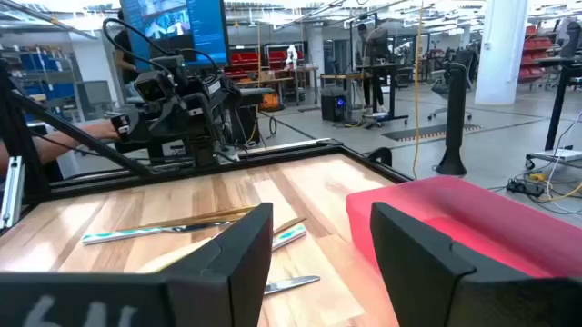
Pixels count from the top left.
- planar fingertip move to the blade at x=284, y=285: Left 0.024 m, then down 0.200 m
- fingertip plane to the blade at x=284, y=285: 0.180 m
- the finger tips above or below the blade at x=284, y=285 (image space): Above
